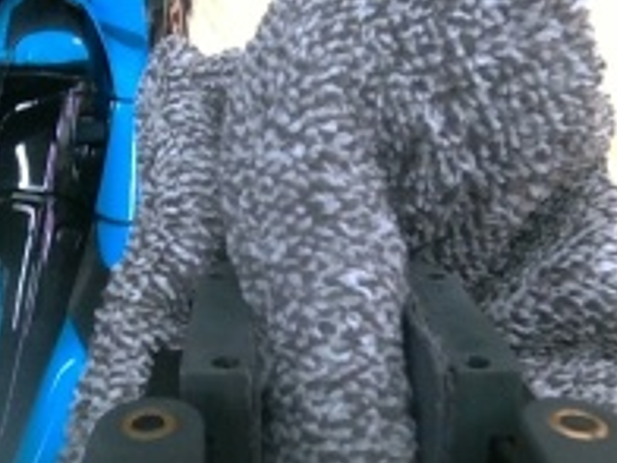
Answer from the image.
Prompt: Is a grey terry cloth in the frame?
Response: Yes.

